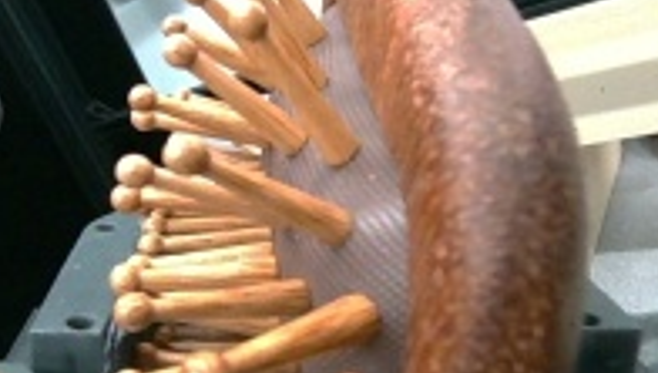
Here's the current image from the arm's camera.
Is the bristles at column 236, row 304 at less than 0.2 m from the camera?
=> yes
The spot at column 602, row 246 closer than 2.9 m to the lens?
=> yes
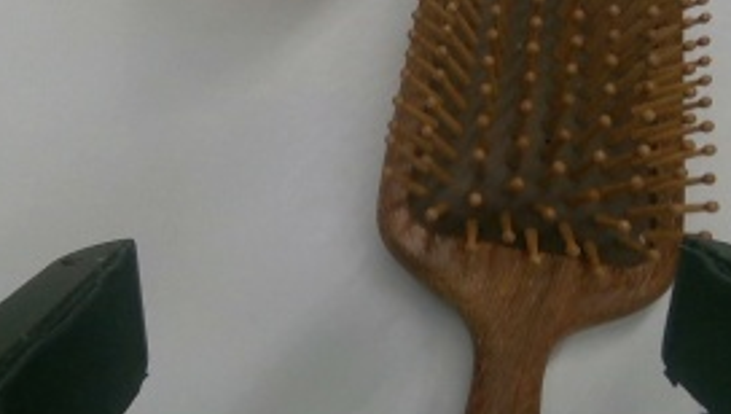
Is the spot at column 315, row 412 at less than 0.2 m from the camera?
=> yes
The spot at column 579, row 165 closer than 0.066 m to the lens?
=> no
